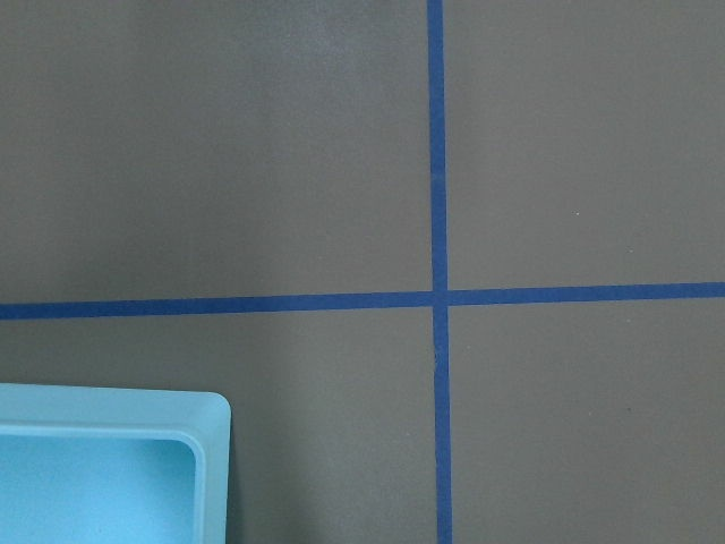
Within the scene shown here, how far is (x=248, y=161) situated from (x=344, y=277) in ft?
0.317

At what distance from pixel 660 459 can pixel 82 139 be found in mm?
437

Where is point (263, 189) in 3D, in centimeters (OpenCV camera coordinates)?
(-6.4, -5.2, 33.7)

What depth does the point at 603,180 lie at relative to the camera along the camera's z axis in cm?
34.7

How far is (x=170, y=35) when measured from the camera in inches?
13.03

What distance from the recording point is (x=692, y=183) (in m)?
0.350

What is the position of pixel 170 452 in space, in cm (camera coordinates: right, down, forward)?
(-12.3, 11.7, 33.5)

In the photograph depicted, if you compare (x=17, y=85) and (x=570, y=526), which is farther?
(x=570, y=526)

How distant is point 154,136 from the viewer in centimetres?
33.3

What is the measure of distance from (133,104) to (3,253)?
12.5cm

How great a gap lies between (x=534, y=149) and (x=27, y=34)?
0.331 m

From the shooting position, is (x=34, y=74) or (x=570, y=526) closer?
(x=34, y=74)

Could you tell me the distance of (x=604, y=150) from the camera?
34.6 centimetres

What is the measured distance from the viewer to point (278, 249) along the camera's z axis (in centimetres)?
33.9

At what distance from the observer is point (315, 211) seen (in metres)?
0.339

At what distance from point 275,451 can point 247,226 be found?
14.9cm

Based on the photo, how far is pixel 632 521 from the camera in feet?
1.166

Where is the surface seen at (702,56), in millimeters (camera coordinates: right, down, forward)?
(227, -143, 347)

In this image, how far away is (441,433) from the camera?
1.140 ft
